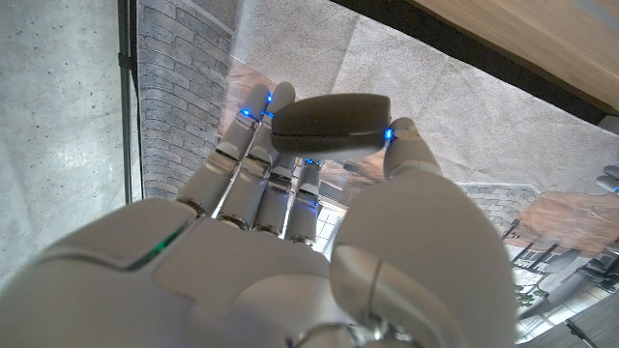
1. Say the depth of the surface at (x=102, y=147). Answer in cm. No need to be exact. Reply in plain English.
It's about 64cm away.
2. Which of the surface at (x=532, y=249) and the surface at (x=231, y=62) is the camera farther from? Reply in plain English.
I think the surface at (x=532, y=249).
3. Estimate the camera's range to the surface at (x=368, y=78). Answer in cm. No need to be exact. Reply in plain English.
It's 49cm away.
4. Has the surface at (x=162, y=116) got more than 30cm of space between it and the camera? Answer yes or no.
yes
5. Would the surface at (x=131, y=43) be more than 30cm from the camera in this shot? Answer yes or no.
yes
